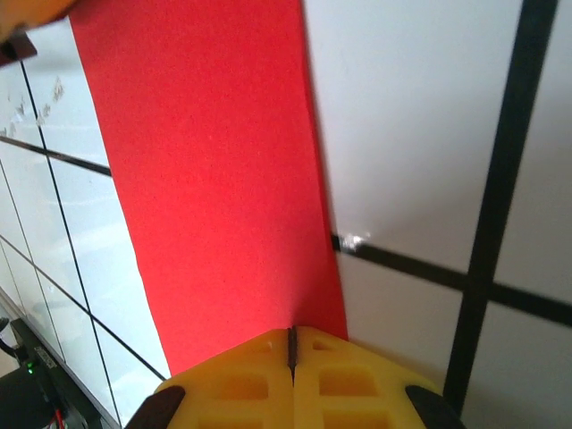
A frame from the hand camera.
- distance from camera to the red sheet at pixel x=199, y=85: 3.5 inches.
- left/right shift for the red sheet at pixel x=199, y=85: 0.9 inches left.
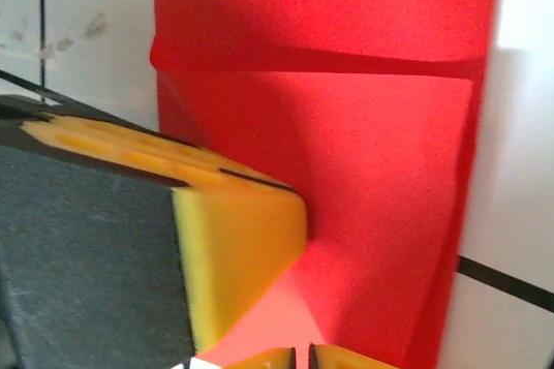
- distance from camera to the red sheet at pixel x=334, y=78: 3.9 inches.
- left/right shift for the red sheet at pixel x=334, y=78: 0.3 inches right.
